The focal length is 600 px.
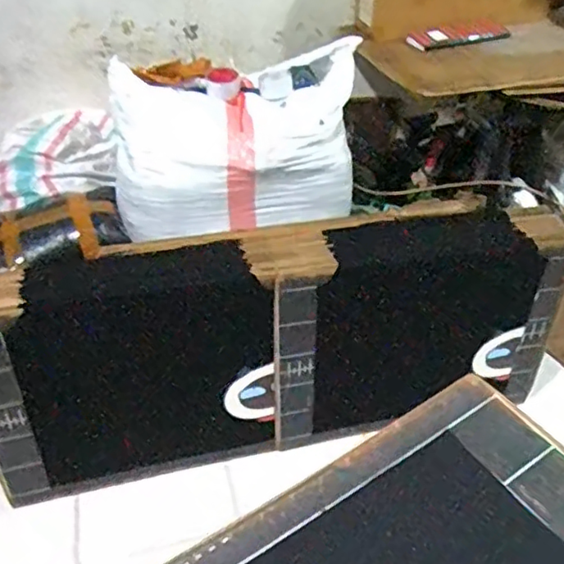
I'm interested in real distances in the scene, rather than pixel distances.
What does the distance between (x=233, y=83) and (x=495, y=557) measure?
3.821 ft

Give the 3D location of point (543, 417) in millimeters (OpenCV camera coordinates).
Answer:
(781, 405, 1783)

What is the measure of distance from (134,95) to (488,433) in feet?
3.495

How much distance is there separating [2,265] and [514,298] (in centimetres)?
137.4

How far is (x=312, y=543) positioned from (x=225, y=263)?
875 mm

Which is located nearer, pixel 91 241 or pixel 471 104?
pixel 91 241

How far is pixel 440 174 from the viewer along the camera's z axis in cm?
198.0

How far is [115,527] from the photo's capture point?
5.365 feet

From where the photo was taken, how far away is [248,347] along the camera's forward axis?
5.007 feet

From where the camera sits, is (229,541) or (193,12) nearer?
(229,541)

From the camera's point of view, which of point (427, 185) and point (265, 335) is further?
point (427, 185)

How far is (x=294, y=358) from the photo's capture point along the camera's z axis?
1.538m

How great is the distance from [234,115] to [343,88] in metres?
0.275

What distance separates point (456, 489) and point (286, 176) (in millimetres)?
881

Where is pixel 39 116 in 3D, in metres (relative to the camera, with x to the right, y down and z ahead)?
(-0.787, -0.536, 1.941)

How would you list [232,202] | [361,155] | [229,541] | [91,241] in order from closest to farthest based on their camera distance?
1. [229,541]
2. [232,202]
3. [91,241]
4. [361,155]

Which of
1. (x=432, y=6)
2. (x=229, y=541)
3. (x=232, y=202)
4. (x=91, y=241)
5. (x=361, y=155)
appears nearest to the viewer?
(x=229, y=541)

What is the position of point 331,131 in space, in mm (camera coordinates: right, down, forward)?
(118, -358, 1425)

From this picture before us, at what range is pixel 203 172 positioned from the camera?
55.54 inches

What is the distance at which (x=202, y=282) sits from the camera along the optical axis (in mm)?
1513

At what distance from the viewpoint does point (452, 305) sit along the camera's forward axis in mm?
1654

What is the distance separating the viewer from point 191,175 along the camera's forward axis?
1417 millimetres

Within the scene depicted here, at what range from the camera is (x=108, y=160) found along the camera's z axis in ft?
6.243
